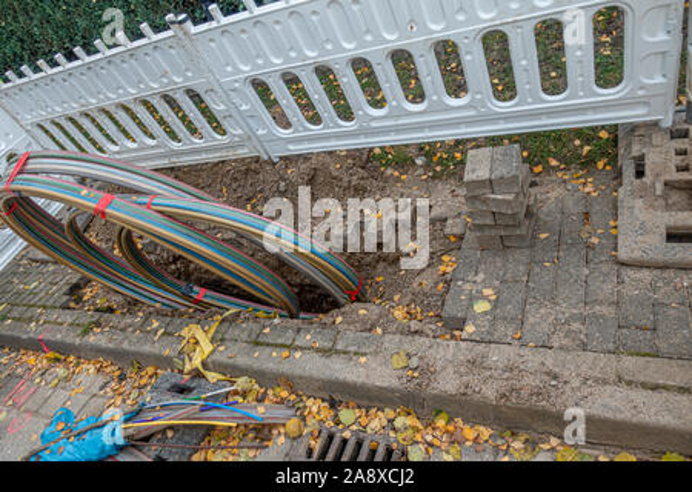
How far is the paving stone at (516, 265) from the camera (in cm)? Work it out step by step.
Opposite edges: (517, 248), (517, 281)
Actual size ≈ 24.3 cm
Apparent size = 281 - 248 = 33 px
Focal length ≈ 460 px
Depth = focal length × actual size / apparent size = 460 × 24.3 / 33 = 338.7 cm
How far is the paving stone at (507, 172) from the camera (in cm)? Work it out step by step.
Opposite edges: (510, 144), (510, 194)
Actual size ≈ 33.0 cm
Apparent size = 194 - 144 = 50 px
Depth = focal length × actual size / apparent size = 460 × 33.0 / 50 = 303.6 cm
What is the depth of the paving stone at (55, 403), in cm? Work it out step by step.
Opposite edges: (64, 391), (46, 416)
Actual size ≈ 28.6 cm
Apparent size = √((64 - 46)² + (416 - 391)²) = 31 px
Depth = focal length × actual size / apparent size = 460 × 28.6 / 31 = 424.4 cm
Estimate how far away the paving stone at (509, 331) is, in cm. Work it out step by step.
Opposite edges: (492, 332), (521, 332)
Actual size ≈ 19.3 cm
Apparent size = 521 - 492 = 29 px
Depth = focal length × actual size / apparent size = 460 × 19.3 / 29 = 306.1 cm
